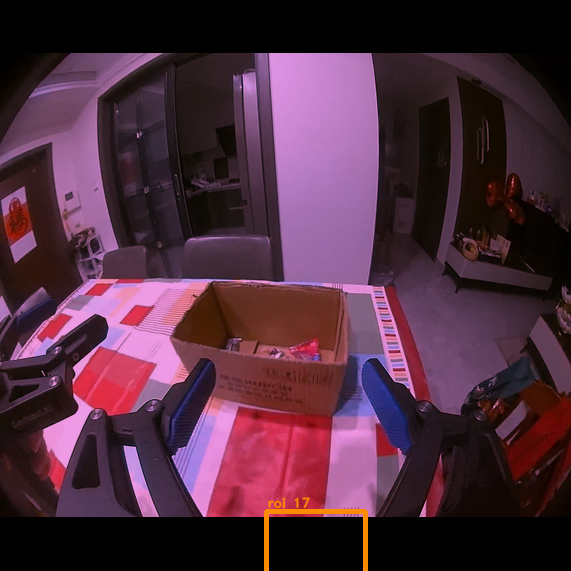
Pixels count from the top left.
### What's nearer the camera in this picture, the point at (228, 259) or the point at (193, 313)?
The point at (193, 313)

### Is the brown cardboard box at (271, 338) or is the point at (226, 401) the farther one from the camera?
The brown cardboard box at (271, 338)

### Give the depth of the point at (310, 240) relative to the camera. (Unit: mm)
Approx. 1377 millimeters

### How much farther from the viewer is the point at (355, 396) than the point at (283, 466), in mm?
Approx. 90 millimeters

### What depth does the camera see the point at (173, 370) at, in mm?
Approx. 402 millimeters

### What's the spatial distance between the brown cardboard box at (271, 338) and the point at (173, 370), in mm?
Approx. 223 millimeters

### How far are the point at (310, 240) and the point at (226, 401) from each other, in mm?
Approx. 1196 millimeters

